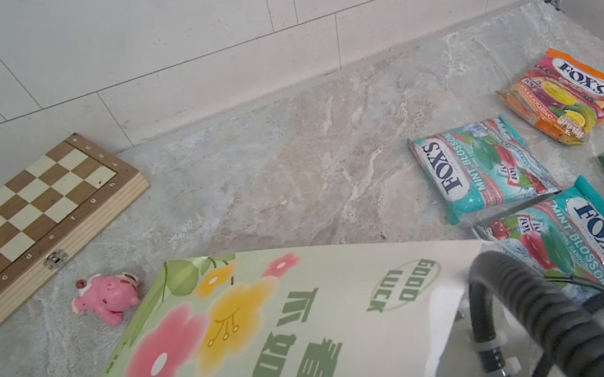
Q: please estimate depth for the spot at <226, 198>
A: ~492 mm
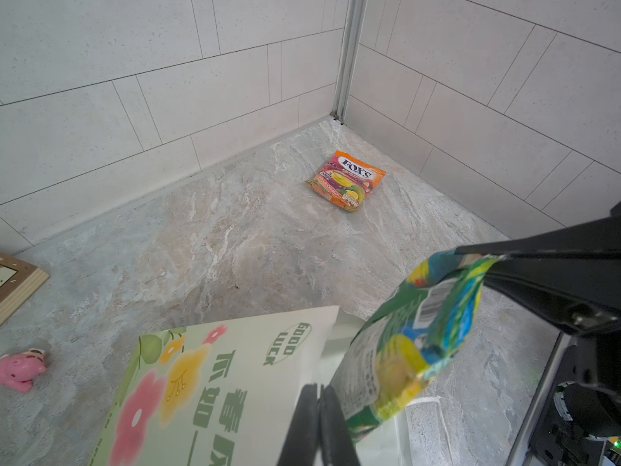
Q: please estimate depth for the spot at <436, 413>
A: ~355 mm
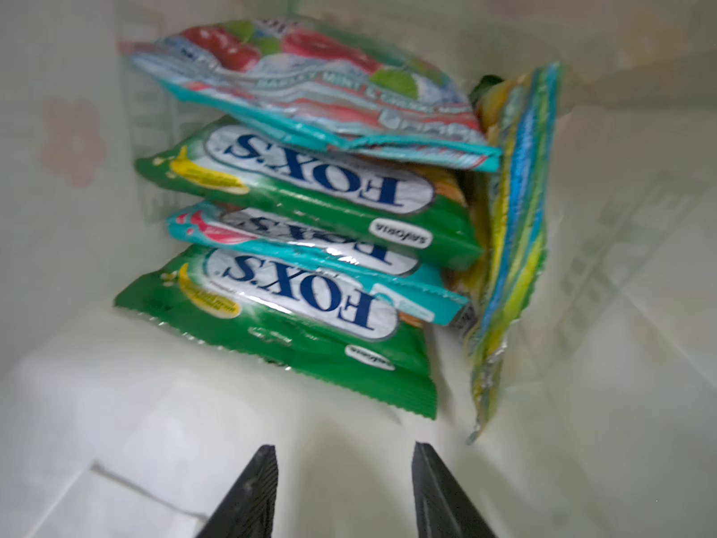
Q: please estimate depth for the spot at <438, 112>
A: ~130 mm
